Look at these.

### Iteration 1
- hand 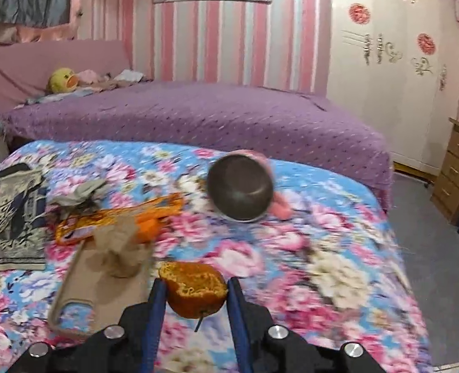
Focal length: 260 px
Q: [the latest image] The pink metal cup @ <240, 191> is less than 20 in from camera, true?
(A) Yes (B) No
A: (A) Yes
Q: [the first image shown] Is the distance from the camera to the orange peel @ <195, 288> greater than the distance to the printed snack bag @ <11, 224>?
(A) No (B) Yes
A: (A) No

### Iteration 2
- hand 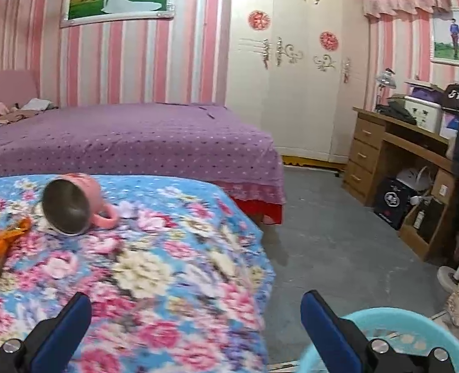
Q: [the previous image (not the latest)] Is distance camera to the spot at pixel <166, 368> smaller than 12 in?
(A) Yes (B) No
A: (A) Yes

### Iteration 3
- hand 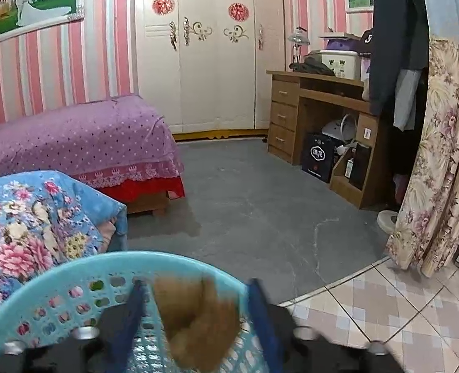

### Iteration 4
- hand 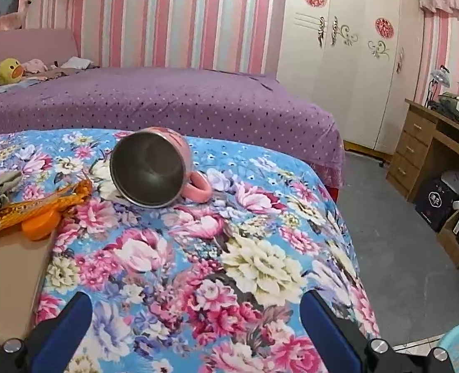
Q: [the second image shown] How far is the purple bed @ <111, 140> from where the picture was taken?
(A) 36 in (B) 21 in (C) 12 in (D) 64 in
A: (A) 36 in
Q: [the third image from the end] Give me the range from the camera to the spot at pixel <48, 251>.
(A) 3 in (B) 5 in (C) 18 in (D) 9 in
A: (D) 9 in

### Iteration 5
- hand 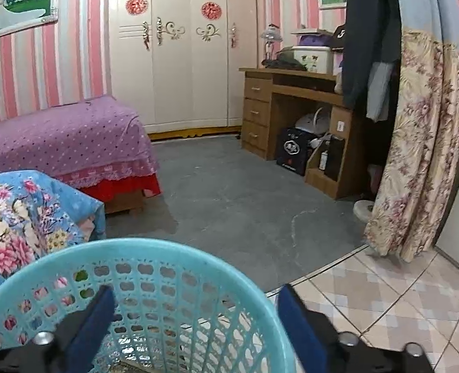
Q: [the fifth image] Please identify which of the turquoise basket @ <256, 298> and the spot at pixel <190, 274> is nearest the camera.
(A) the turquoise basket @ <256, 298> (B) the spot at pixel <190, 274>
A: (A) the turquoise basket @ <256, 298>

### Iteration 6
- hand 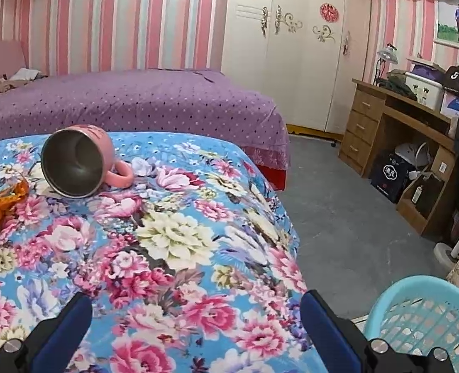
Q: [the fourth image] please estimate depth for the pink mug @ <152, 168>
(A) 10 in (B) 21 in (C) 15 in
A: (A) 10 in
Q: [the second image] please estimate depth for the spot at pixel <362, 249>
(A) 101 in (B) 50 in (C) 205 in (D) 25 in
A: (B) 50 in
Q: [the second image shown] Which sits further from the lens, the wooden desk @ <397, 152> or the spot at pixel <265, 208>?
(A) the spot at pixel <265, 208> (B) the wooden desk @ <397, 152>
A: (B) the wooden desk @ <397, 152>
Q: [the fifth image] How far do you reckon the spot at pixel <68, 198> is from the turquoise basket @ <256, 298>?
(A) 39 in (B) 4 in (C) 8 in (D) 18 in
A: (D) 18 in
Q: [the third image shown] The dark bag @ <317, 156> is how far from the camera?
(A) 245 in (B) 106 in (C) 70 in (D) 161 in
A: (C) 70 in
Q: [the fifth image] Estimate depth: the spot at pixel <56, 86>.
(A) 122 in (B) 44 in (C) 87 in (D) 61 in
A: (C) 87 in
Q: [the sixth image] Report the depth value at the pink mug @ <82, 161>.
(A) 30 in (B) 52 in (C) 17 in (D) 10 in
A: (D) 10 in
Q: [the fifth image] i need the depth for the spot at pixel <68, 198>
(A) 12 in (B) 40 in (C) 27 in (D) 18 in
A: (D) 18 in
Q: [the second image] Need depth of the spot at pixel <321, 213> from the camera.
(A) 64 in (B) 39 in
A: (A) 64 in
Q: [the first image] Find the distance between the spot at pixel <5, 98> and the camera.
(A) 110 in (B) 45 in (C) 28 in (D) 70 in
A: (B) 45 in
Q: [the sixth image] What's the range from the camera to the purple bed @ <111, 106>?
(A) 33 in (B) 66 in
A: (A) 33 in
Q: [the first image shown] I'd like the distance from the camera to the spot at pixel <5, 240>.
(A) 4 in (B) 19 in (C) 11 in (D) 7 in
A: (D) 7 in
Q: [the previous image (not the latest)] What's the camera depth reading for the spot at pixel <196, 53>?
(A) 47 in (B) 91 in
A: (B) 91 in
